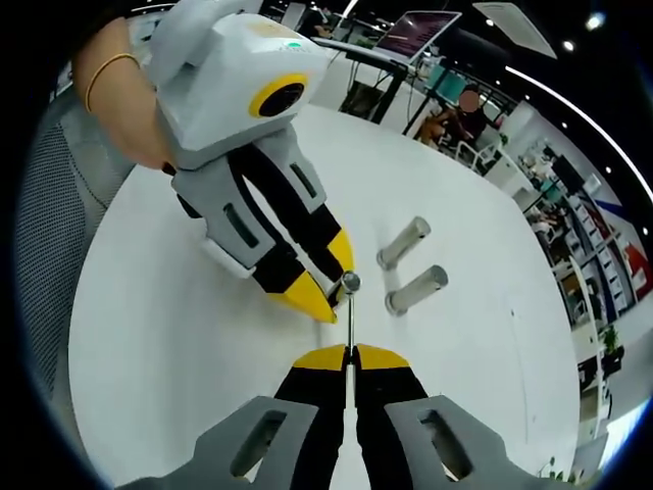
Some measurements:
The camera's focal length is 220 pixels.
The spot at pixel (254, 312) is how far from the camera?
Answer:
150 mm
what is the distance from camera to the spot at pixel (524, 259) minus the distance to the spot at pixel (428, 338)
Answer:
231 mm
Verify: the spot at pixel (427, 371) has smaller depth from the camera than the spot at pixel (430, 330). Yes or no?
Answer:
Yes
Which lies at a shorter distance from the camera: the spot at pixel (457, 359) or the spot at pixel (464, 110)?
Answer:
The spot at pixel (457, 359)
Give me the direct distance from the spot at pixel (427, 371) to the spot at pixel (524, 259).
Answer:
491 mm
